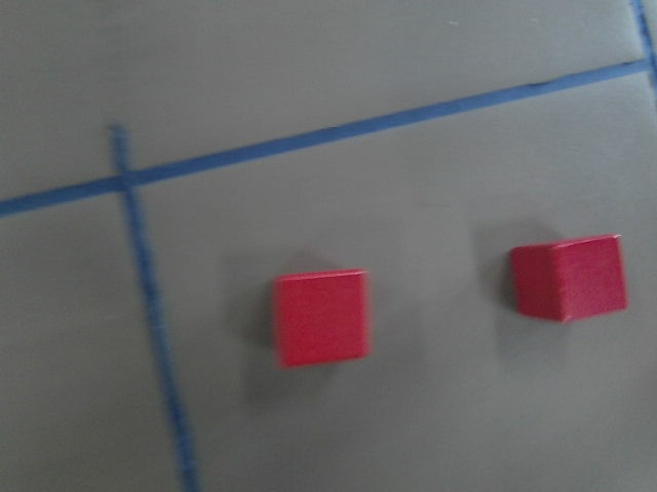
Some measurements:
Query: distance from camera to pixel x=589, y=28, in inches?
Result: I'd say 13.0 inches.
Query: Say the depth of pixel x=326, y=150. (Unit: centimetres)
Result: I'd estimate 29.4 centimetres.
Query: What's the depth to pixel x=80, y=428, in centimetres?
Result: 26.4 centimetres.
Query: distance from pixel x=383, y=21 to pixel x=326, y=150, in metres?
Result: Around 0.093 metres, point to point.
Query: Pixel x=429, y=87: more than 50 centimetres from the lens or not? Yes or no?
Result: No.
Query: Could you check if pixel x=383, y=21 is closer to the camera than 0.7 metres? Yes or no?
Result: Yes.
